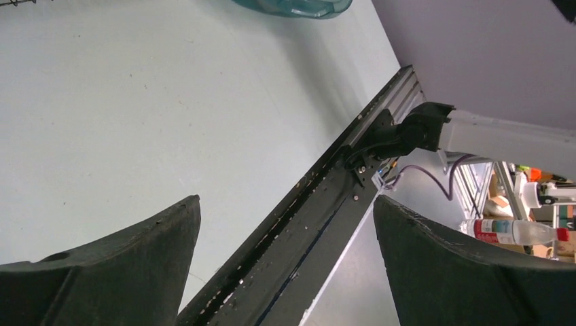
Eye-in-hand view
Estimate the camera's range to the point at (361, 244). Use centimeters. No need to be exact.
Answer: 54 cm
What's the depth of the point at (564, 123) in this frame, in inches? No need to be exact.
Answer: 26 in
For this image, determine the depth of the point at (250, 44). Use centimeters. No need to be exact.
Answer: 43 cm
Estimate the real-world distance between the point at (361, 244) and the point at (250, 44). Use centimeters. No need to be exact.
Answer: 39 cm
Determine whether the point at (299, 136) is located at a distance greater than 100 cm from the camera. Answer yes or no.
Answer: no
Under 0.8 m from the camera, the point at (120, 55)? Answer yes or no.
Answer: yes
